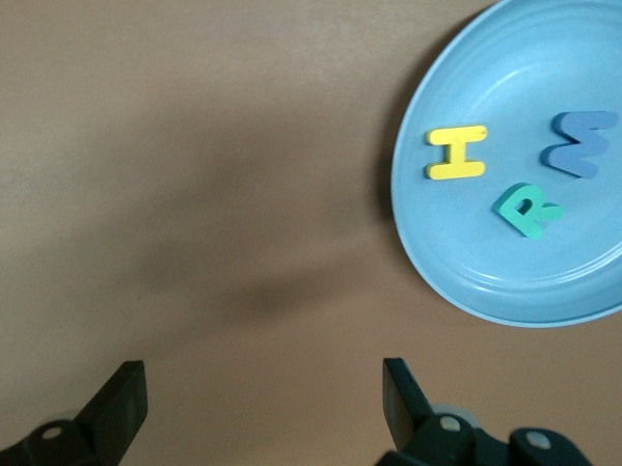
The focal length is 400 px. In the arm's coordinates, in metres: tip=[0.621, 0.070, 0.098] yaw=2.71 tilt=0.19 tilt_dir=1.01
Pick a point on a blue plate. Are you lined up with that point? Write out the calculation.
Blue plate: at (456, 280)
Going straight down, the gripper lands at: (277, 263)
Gap right in the picture ~ 0.112 m
Gap up in the picture ~ -0.007 m
Picture right, in the arm's axes = (cos(yaw), sin(yaw)) = (cos(2.71), sin(2.71)) = (-0.908, 0.418)
Picture up, in the arm's axes = (-sin(yaw), cos(yaw)) = (-0.418, -0.908)
Move = gap right * picture right + gap up * picture up = 0.112 * (-0.908, 0.418) + (-0.007) * (-0.418, -0.908) = (-0.099, 0.053) m
Target = tip + move = (0.621, 0.070) + (-0.099, 0.053) = (0.522, 0.123) m
Distance to move = sqrt((-0.099)**2 + 0.053**2) = 0.112 m
Lined up (within 0.02 m)? 0.112 >= 0.02, so no
